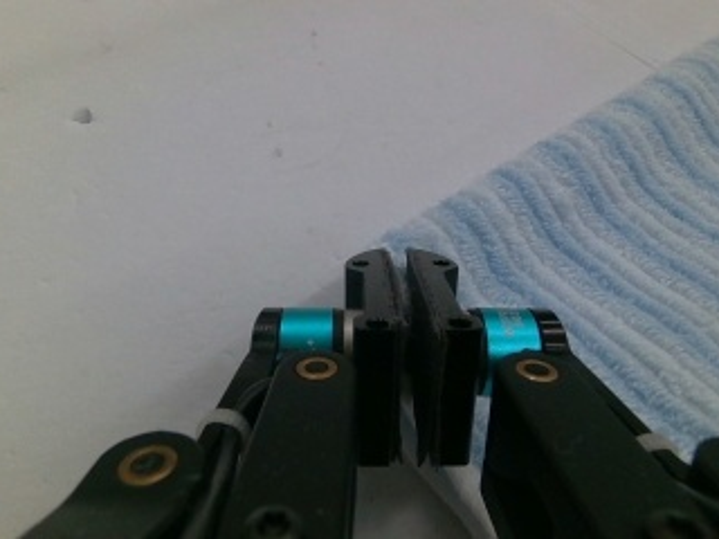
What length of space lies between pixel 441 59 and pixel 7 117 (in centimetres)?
14.3

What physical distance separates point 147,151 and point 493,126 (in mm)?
109

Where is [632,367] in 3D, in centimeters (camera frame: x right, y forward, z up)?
(5.5, 9.9, -2.0)

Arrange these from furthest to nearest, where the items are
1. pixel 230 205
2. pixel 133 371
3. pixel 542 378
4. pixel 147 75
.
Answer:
pixel 147 75, pixel 230 205, pixel 133 371, pixel 542 378

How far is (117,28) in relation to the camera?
16.7 cm

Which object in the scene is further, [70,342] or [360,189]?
[360,189]

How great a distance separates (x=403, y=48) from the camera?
7.12 inches

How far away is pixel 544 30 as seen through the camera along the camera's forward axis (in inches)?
7.86

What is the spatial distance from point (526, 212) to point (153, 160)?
0.102m

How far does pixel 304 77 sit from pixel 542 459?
0.144m

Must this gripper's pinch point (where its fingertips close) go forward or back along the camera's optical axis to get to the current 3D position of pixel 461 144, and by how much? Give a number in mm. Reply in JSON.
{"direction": "forward", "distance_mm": 42}

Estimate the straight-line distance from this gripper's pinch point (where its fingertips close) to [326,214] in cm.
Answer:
3.4

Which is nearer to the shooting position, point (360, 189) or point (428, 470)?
point (428, 470)

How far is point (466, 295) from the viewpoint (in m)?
0.107

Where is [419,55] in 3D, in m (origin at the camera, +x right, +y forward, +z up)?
(0.022, 0.180, 0.079)

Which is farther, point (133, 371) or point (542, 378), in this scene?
point (133, 371)

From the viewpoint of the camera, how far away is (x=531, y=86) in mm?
177

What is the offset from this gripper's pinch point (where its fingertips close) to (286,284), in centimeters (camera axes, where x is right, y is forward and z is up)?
(-2.5, 0.6, 0.4)

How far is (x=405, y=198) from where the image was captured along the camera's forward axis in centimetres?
14.0

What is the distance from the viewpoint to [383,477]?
3.63 inches

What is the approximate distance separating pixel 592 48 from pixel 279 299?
0.168 meters

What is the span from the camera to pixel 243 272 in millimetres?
120

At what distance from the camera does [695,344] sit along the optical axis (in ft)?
0.342

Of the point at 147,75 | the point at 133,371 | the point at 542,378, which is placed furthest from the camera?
the point at 147,75

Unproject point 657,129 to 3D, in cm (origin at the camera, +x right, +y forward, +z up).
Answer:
(9.1, 15.0, 4.3)

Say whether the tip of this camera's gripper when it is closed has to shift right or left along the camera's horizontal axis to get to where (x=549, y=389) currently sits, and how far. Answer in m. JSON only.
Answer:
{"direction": "right", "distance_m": 0.019}
